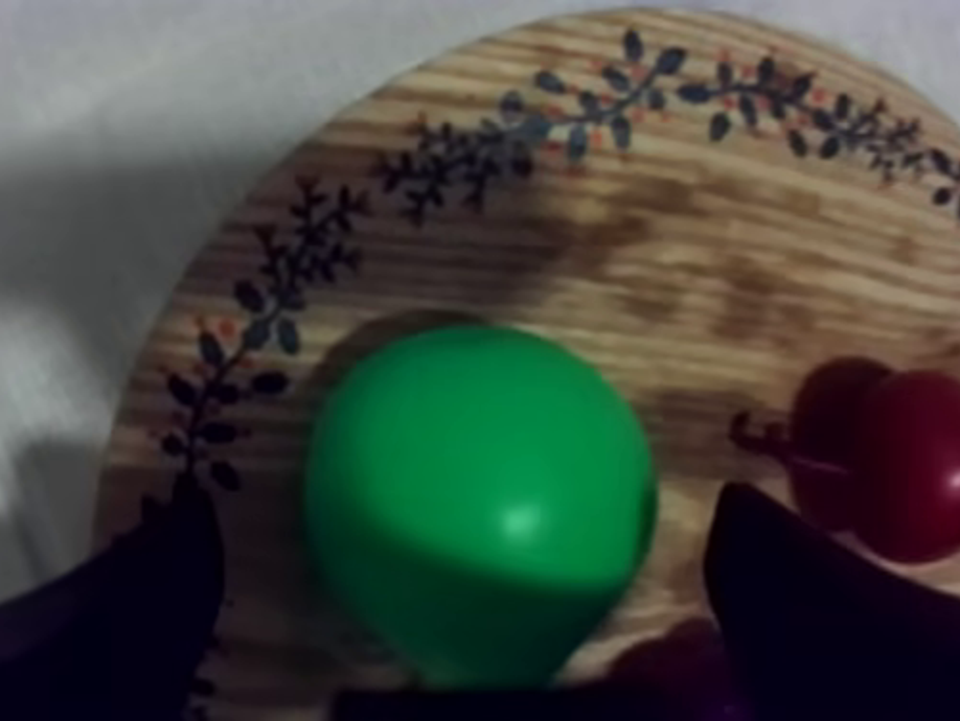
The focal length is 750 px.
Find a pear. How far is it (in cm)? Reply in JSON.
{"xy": [476, 470], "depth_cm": 11.8}
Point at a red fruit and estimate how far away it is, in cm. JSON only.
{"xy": [916, 461], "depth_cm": 14.6}
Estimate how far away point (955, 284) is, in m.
0.183
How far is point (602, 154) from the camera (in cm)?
16.8
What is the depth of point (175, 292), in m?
0.158
